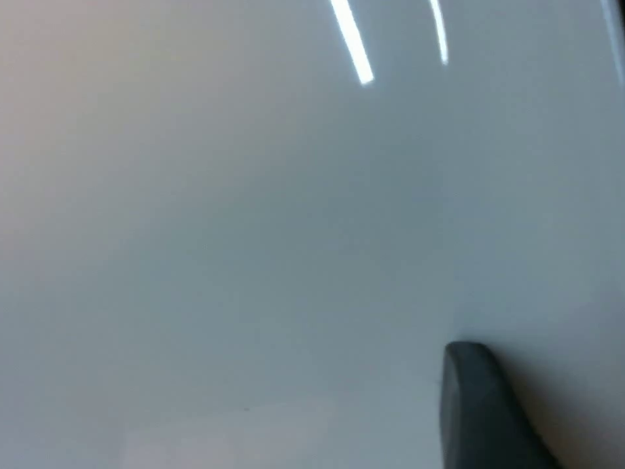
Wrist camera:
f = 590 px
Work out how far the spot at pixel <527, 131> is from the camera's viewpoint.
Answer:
9.7 cm.
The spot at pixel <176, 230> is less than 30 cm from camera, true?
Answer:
Yes.
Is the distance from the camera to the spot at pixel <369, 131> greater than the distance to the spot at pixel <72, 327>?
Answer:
No.
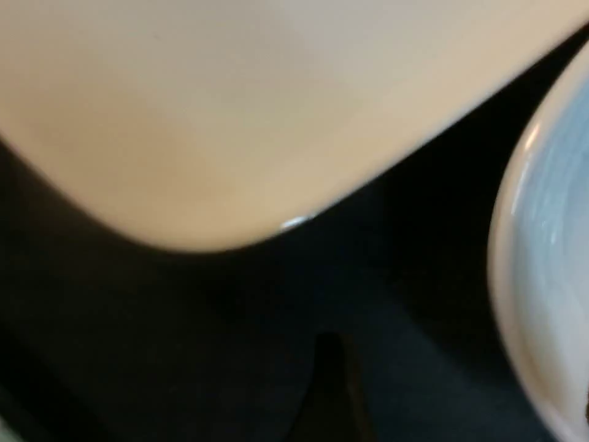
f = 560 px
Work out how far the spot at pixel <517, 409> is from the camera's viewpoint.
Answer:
16.2 cm.
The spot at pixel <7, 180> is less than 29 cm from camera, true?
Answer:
Yes.
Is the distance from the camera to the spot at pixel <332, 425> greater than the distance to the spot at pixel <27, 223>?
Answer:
No.
